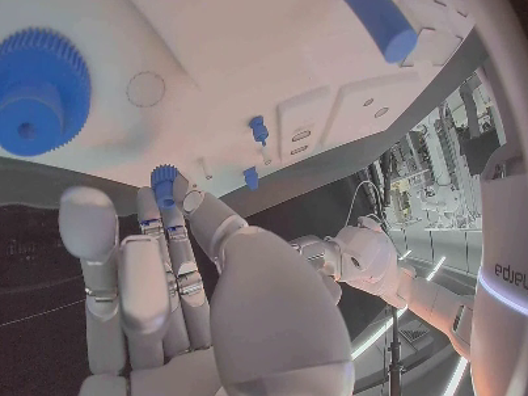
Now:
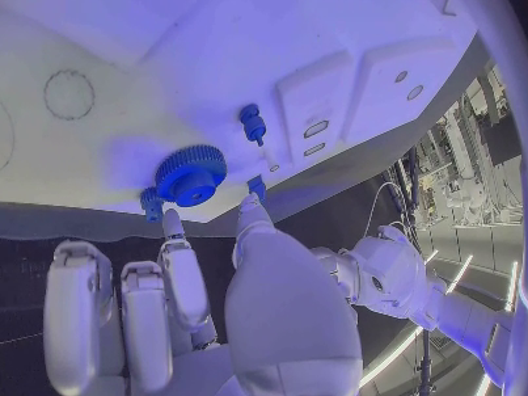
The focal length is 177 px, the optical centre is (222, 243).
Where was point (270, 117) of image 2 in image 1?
[270, 126]
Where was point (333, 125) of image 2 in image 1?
[314, 133]
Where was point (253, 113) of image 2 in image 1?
[260, 122]
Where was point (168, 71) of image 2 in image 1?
[215, 90]
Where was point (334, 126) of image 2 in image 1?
[315, 134]
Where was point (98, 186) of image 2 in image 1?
[134, 162]
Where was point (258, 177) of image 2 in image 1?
[253, 168]
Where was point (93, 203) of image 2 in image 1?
[122, 177]
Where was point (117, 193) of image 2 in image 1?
[145, 170]
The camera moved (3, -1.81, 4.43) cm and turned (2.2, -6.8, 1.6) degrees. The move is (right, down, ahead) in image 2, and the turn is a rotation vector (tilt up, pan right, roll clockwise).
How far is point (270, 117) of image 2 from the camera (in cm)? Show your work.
Match in image 1: (270, 126)
Lens distortion: too large to triangulate
Depth by eye ≈ 11.7 cm
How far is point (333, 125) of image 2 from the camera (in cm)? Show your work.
Match in image 1: (314, 133)
Lens distortion: too large to triangulate
Depth by eye ≈ 13.3 cm
